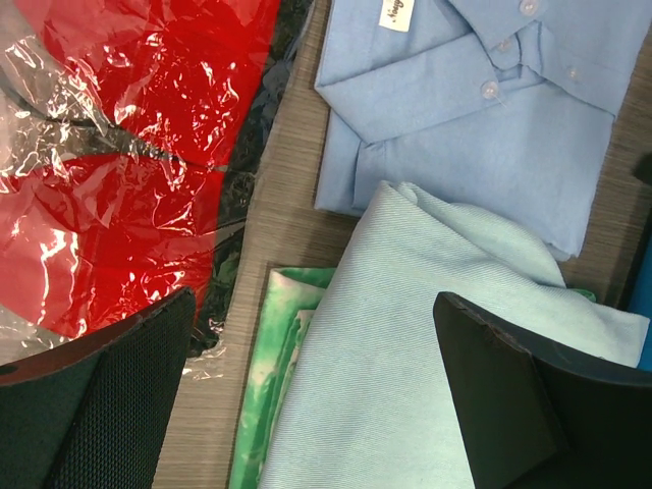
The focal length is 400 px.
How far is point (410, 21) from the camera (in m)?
0.254
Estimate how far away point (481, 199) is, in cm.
28.1
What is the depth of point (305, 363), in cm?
23.9
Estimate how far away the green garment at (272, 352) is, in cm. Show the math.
Real size ≈ 15.5 cm
Edges: (231, 469), (303, 269)
Size in the image = √((303 - 231)² + (469 - 269)²) = 213 px
Distance from the camera = focal length · real size / size in the image = 400 · 15.5 / 213 = 29.1 cm
